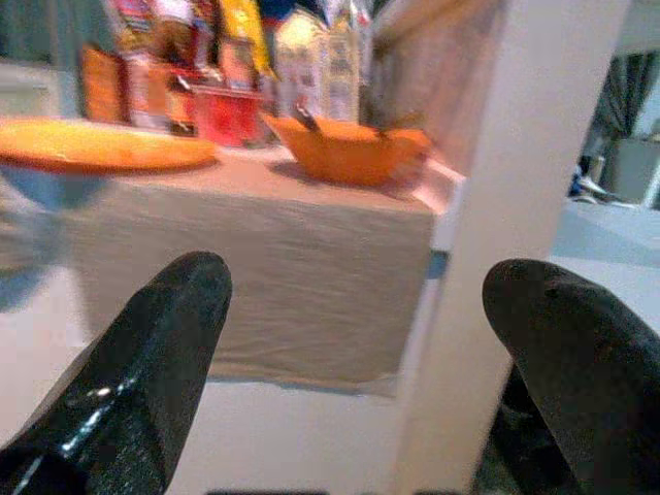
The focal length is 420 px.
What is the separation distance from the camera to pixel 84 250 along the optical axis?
14.72 inches

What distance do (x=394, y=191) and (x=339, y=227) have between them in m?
0.099

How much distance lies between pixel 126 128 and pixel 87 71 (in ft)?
0.366

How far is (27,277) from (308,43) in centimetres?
49.8

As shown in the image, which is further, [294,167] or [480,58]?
[294,167]

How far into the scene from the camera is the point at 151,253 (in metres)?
0.376

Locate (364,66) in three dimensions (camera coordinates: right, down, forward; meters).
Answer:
(0.058, -0.290, 0.685)

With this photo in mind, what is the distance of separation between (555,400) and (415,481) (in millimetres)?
489

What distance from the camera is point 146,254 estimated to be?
1.235 ft

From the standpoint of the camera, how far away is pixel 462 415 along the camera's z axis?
0.457 metres

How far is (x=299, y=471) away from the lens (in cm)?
48.6

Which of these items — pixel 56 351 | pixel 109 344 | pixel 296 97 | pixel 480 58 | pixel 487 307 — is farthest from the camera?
pixel 296 97

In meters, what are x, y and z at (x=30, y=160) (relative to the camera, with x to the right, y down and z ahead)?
(-0.243, -0.067, 0.336)

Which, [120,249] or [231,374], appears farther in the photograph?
[231,374]

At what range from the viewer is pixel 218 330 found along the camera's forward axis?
95 millimetres

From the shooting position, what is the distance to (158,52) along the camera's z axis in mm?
711

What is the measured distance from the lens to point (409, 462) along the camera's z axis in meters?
0.482

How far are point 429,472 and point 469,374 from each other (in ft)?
0.470

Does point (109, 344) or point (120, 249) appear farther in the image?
point (120, 249)

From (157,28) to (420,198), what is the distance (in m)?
0.565

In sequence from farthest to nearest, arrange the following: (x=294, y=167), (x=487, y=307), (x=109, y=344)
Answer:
(x=294, y=167)
(x=487, y=307)
(x=109, y=344)

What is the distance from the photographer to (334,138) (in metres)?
0.396

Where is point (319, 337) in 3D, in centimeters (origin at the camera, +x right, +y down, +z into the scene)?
(-1.1, 9.6, 41.8)
